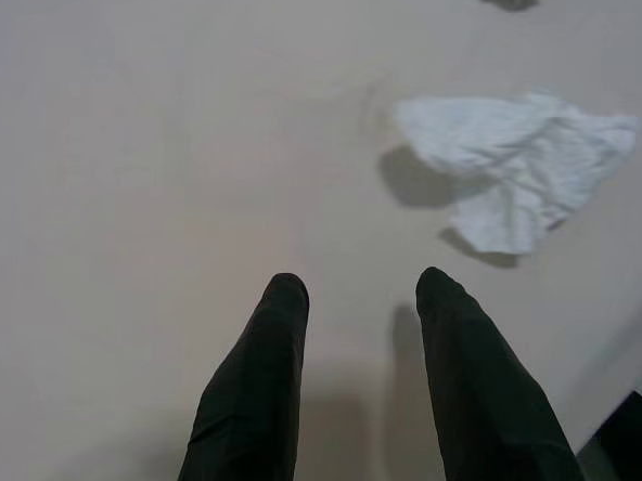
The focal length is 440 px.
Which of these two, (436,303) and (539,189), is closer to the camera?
(436,303)

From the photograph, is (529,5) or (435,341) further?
(529,5)

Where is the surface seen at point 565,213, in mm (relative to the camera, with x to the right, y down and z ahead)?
(74, -8, 132)

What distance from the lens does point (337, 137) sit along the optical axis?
0.15 meters

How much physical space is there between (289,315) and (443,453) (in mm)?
35

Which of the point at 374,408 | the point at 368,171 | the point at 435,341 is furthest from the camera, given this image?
the point at 368,171

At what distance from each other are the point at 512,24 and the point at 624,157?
0.07 metres

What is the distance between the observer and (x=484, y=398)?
64 mm

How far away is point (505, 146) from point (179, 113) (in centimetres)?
10.9

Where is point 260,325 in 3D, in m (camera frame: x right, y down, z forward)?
(-0.010, 0.015, 0.077)

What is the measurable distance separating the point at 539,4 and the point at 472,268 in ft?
0.35

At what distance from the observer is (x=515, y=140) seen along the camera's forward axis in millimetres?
124

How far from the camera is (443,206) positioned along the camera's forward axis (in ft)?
0.47

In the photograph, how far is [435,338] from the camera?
82 mm

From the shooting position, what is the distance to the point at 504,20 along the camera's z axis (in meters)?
0.16

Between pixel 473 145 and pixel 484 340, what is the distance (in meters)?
0.07

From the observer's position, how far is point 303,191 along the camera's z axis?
0.15 metres

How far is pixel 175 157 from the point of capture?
0.15 metres

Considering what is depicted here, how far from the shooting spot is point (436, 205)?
0.467 ft

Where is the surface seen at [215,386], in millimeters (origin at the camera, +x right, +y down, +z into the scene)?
(-16, 22, 67)

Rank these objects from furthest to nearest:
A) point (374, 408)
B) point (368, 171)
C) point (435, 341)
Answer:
point (368, 171) > point (374, 408) > point (435, 341)

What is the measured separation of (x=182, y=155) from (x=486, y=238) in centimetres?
10.4
